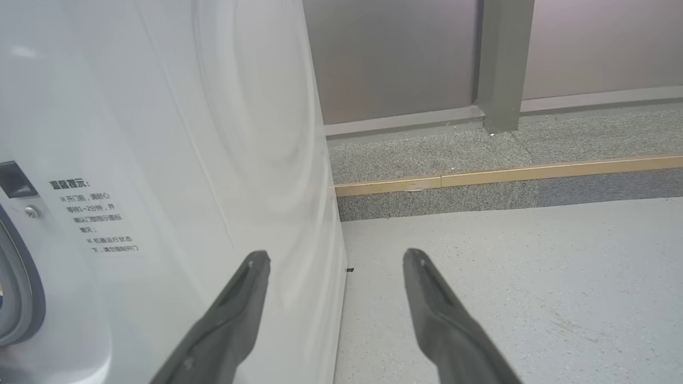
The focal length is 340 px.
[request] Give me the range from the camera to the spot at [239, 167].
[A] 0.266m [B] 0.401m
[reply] A
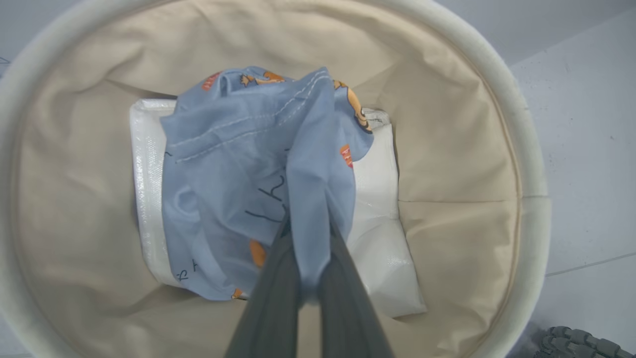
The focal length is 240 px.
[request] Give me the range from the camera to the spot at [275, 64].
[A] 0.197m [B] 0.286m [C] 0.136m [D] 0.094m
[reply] A
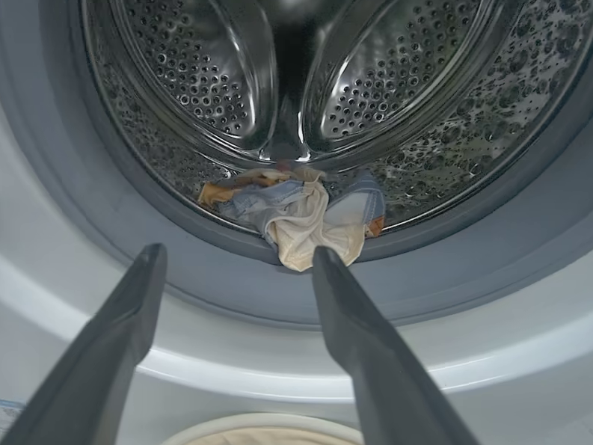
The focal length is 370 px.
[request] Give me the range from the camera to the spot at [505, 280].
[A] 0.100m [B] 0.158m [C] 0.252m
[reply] C
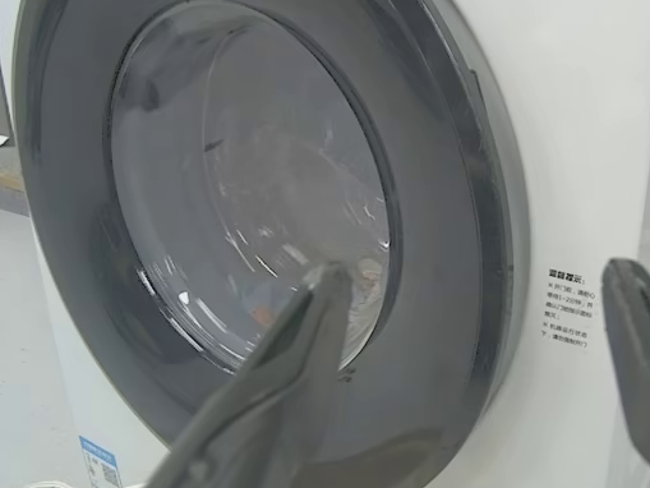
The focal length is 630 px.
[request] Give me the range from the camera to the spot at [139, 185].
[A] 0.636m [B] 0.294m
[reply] A
